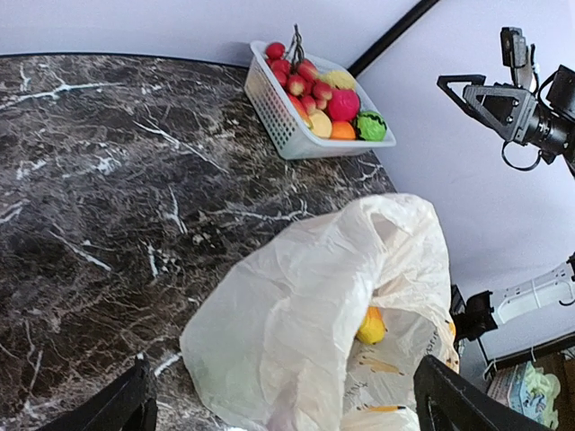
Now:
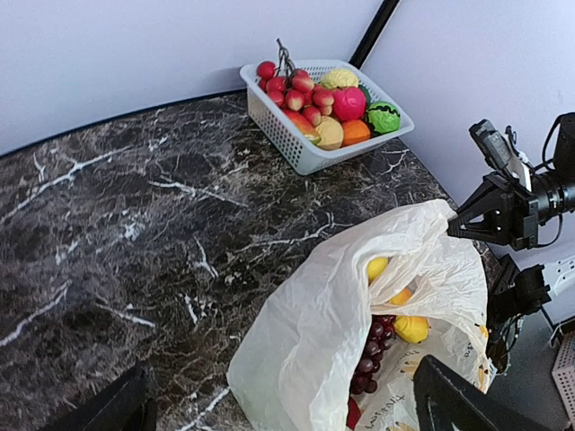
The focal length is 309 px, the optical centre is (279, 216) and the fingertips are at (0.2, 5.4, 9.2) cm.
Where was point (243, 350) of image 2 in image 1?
[205, 313]
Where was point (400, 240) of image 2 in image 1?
[399, 211]
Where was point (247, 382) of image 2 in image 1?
[206, 345]
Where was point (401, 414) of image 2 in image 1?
[368, 398]
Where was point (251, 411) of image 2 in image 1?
[205, 381]
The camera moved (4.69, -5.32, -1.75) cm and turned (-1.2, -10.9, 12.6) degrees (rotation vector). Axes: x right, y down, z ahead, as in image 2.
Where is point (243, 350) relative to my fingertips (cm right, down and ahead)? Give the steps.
Match in image 1: (205, 313)
Lens distortion: small
Without the rotation = (205, 313) rotated by (1.2, 10.9, -12.6) degrees = (286, 311)
Parallax in x = 286 - 243 = 43 px
Pixels from centre = 286 - 279 = 7 px
Depth = (focal length * move right - pixels from centre * move ahead) / parallax = (309 * 4.69 - 7 * (-1.75)) / 43 = (1449.21 - (-12.25)) / 43 = 1461.46 / 43 = 34.0 cm
Right of the camera: about -4.2 cm
Down from the camera: about 15.8 cm
Offset = (right, down, depth) - fingertips = (-4.2, 15.8, 34.0) - (0.2, 5.4, 9.2) = (-4.4, 10.4, 24.8) cm
Between the fingers? no
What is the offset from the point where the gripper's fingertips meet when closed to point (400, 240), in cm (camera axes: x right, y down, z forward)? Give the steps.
Match in image 1: (399, 211)
Lens distortion: small
Without the rotation = (399, 211) rotated by (1.2, 10.9, -12.6) degrees = (467, 168)
Parallax in y = 168 - 240 = -72 px
Pixels from centre = 168 - 216 = -48 px
Depth = (focal length * move down - pixels from centre * move ahead) / parallax = (309 * (-5.32) - (-48) * (-1.75)) / (-72) = (-1643.88 - 84) / (-72) = -1727.88 / (-72) = 24.0 cm
Right of the camera: about 9.9 cm
Down from the camera: about 1.9 cm
Offset = (right, down, depth) - fingertips = (9.9, 1.9, 24.0) - (0.2, 5.4, 9.2) = (9.7, -3.5, 14.8) cm
Between the fingers? no
